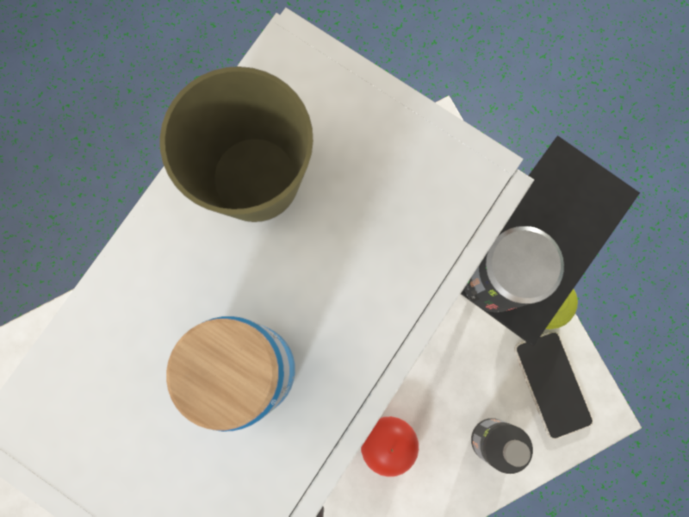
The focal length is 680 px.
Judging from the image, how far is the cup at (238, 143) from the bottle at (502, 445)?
55.8 cm
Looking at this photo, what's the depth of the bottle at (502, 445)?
85.3 cm
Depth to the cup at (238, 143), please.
48.0 cm
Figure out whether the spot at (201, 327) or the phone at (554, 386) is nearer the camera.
the spot at (201, 327)
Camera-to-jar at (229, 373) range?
34.5 cm
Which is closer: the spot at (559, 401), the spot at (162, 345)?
the spot at (162, 345)
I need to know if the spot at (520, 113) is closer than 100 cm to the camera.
no
